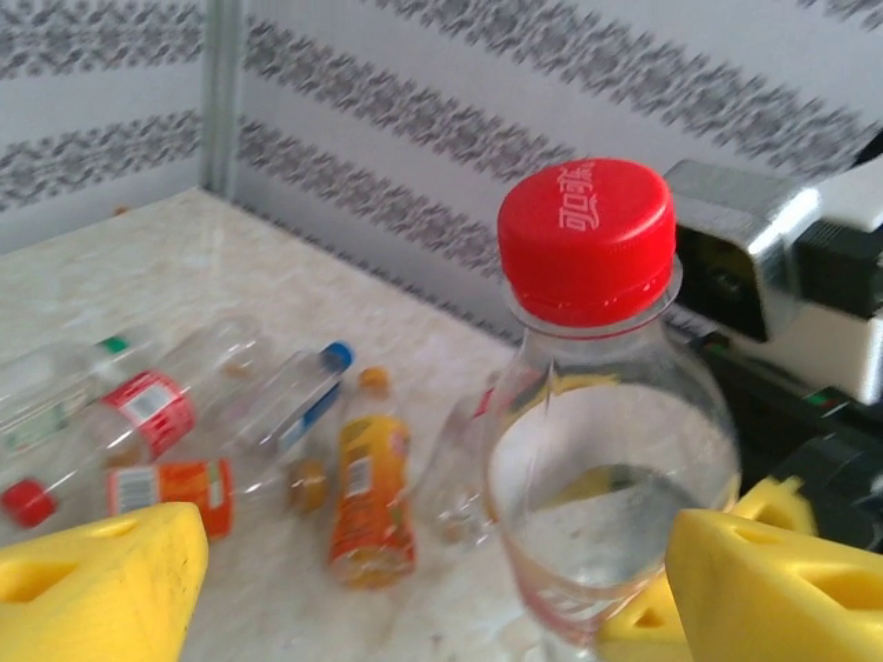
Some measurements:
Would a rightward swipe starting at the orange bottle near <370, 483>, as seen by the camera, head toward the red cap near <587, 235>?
yes
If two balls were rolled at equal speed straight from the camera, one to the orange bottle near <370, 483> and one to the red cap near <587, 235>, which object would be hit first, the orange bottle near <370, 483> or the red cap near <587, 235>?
the red cap
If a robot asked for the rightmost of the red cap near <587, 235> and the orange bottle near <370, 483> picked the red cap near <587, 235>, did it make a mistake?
no
